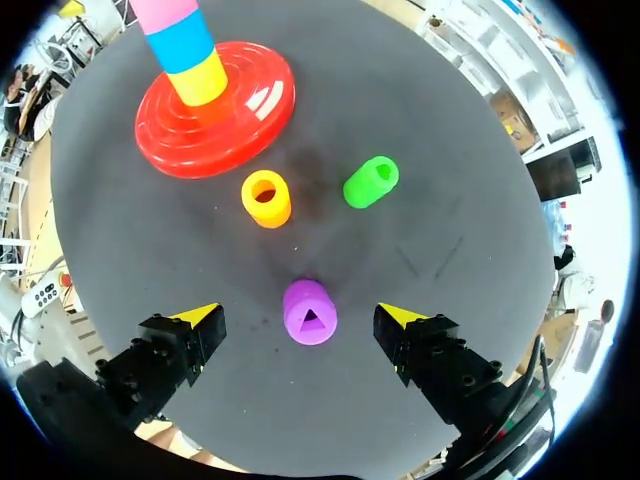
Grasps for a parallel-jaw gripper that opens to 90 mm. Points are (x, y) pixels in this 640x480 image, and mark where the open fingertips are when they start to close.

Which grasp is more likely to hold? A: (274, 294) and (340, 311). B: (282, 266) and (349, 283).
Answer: A

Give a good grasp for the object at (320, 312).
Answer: [[270, 316], [343, 297]]

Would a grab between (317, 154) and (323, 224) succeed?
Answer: No

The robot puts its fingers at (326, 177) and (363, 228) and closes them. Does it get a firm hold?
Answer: No

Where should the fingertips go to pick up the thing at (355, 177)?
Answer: [[346, 163], [384, 210]]

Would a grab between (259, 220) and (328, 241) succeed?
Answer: No

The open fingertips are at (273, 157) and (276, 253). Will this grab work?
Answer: Yes

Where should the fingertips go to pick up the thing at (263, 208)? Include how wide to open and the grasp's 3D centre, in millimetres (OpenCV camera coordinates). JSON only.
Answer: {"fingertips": [[239, 219], [301, 189]], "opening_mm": 49, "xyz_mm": [-26, -21, 146]}

